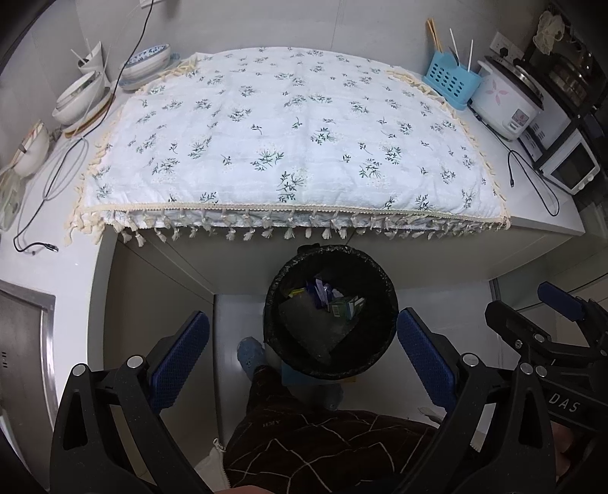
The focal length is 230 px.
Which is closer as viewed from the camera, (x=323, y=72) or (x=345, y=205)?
(x=345, y=205)

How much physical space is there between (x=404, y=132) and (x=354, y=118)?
10.3 cm

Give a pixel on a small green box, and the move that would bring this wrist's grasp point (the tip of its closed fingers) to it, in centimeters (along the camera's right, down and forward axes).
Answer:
[346, 306], offset (11.6, 11.3, 46.1)

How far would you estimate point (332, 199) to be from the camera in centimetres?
30.5

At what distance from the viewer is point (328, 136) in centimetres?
34.7

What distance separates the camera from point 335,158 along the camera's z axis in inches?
12.81

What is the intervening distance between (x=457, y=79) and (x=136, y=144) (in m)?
0.80

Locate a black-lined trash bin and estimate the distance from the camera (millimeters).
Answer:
(384,342), 453 millimeters

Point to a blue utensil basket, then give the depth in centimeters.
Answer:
(450, 82), 43.7 centimeters

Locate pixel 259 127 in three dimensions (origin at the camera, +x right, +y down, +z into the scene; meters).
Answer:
(-0.070, -0.202, 0.343)

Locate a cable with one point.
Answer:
[59,168]

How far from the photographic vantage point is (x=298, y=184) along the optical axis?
298 mm

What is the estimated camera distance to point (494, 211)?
1.103 ft

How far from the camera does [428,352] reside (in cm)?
7.5

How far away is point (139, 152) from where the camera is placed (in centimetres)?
30.9

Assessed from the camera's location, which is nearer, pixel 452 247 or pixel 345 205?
pixel 345 205

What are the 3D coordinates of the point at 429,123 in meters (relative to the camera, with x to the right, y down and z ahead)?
(0.285, -0.281, 0.409)

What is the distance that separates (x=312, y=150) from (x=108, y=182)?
346 mm

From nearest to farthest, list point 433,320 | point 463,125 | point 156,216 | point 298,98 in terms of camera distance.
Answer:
point 156,216 < point 298,98 < point 463,125 < point 433,320

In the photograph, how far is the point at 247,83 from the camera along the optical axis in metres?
0.40

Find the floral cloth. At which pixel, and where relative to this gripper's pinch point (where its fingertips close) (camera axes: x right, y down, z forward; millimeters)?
[293, 141], offset (-13, -200, 199)

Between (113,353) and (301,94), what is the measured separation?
1.923 ft
